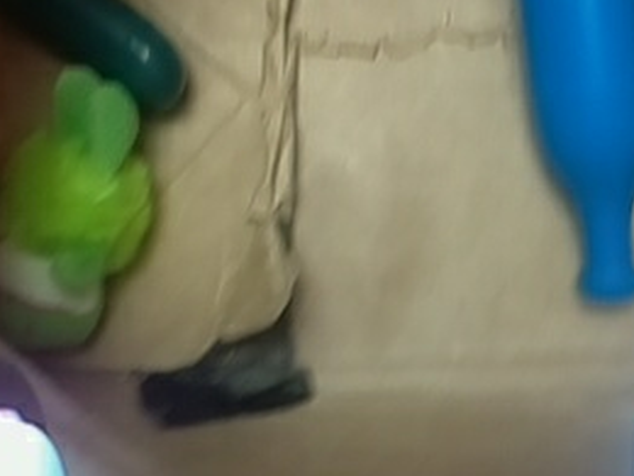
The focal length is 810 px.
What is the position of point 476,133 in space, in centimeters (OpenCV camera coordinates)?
(4.7, -3.0, 23.3)

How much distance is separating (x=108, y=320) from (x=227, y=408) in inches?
1.74

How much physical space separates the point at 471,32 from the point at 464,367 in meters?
0.10

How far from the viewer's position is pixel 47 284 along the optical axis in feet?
0.72

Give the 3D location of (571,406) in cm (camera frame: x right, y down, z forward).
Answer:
(7.0, 4.7, 22.9)

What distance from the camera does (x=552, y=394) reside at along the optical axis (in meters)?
0.23

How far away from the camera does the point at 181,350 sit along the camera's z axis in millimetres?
239

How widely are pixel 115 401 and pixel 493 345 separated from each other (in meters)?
0.11

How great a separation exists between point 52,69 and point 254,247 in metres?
0.08

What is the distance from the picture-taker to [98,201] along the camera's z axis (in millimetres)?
213

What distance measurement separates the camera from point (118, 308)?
0.791ft

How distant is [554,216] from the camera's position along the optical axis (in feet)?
0.76

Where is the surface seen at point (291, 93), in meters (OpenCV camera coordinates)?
(-0.008, -0.042, 0.234)

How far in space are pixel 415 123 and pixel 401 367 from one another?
0.07 meters

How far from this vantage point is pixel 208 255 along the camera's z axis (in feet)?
0.78

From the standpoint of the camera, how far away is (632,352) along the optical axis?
230 millimetres

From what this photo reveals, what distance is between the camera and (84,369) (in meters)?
0.24
